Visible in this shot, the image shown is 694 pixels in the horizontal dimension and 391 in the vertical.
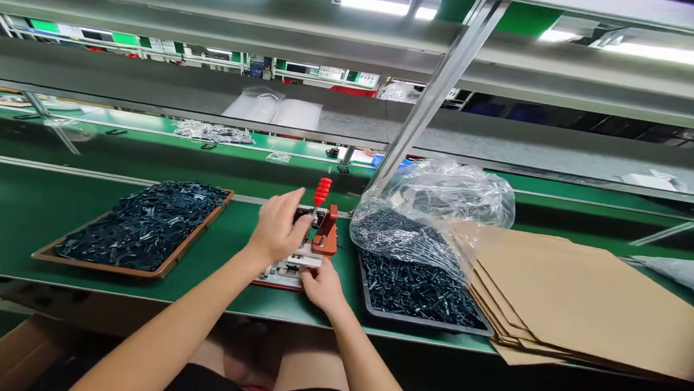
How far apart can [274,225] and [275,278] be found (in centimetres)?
25.0

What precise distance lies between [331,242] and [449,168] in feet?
1.16

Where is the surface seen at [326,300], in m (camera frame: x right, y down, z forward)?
(-0.044, 0.264, 0.376)

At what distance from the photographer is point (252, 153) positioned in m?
1.05

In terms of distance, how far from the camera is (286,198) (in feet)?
0.99

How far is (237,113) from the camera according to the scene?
1.563 ft

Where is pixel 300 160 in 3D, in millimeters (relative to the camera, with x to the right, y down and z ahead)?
(-316, -315, 1233)

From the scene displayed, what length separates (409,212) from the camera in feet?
2.08

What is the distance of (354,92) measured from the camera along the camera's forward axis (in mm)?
799

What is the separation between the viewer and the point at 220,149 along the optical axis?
97.8 cm

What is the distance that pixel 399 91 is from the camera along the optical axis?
0.93m

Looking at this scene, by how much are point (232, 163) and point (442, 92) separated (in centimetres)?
103.3

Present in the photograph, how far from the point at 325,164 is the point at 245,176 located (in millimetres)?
606

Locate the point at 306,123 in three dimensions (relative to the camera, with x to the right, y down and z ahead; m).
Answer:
(-0.120, -0.283, 0.530)

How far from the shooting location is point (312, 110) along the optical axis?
56.0 cm

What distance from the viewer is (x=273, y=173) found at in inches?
47.54
